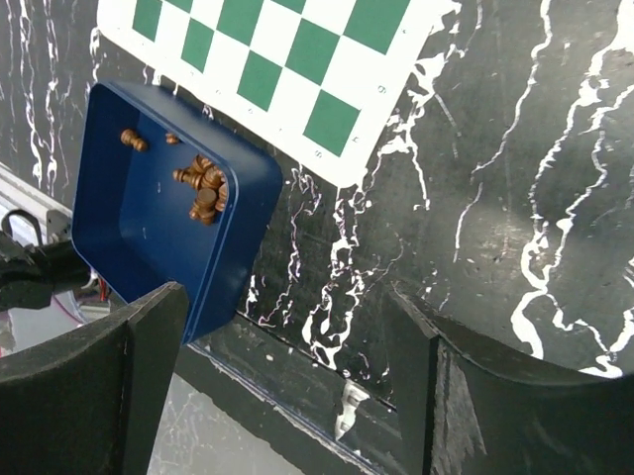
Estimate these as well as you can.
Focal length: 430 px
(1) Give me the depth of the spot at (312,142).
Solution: roughly 32.4 cm
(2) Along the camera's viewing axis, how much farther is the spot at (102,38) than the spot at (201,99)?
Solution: roughly 6.0 cm
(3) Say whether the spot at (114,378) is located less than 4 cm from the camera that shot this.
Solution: no
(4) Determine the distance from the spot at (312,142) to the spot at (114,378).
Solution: roughly 25.8 cm
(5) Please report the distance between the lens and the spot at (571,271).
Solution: roughly 25.0 cm
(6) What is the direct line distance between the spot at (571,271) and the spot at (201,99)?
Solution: roughly 31.0 cm
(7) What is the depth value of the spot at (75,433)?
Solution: roughly 7.5 cm
